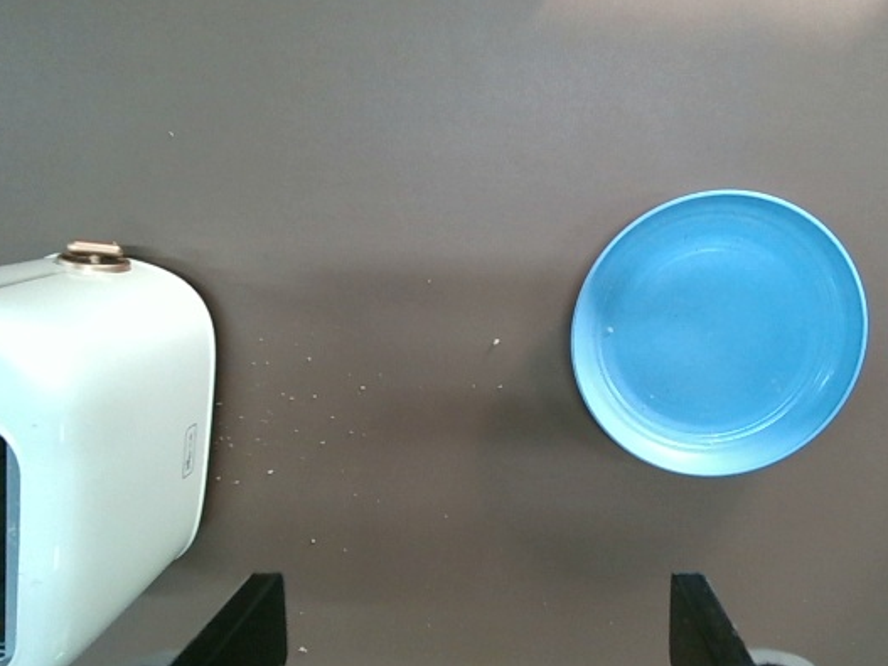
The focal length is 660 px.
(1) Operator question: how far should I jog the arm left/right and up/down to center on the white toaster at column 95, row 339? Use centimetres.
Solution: Move 21.0 cm to the left and 4.7 cm up.
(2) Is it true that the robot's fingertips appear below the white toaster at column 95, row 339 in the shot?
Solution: Yes.
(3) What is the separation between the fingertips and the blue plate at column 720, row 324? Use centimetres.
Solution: approx 33.4 cm
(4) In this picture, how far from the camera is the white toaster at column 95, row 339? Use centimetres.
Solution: It's 33.4 cm away.
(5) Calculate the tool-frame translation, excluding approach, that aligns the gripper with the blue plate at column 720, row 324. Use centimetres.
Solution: Aligning the claw with the blue plate at column 720, row 324 in gripper coordinates takes 14.8 cm to the right and 4.7 cm up.
